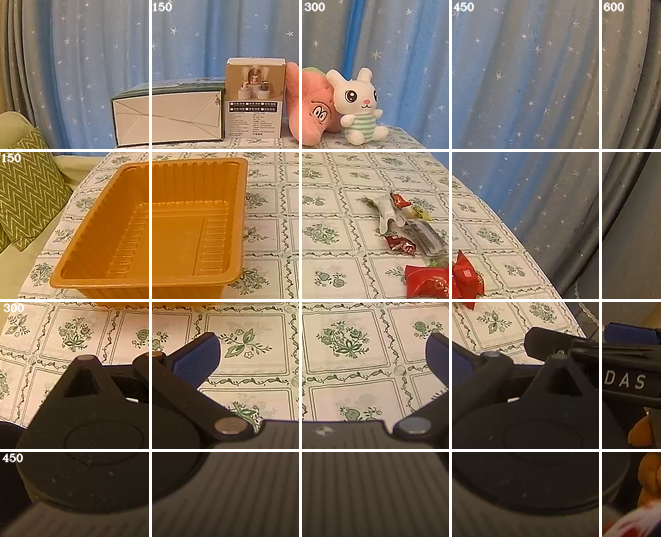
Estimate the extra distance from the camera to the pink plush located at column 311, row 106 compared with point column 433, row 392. 376 millimeters
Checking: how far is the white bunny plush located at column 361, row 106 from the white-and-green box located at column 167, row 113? 444 millimeters
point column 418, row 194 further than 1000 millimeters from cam no
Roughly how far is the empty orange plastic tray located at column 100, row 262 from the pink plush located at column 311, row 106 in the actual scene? 560 millimeters
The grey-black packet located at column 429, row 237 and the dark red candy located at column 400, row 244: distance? 49 millimeters
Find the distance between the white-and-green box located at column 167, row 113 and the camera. 575 millimeters
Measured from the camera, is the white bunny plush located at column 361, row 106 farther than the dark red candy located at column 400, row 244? yes
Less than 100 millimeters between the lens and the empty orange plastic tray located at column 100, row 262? no
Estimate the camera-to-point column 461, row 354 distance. 104 millimeters
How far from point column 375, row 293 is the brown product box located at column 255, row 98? 526 millimeters
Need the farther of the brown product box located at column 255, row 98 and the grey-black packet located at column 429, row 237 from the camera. the brown product box
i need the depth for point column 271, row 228 445 millimeters
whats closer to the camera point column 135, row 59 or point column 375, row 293 point column 375, row 293
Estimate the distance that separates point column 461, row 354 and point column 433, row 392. 212 millimeters
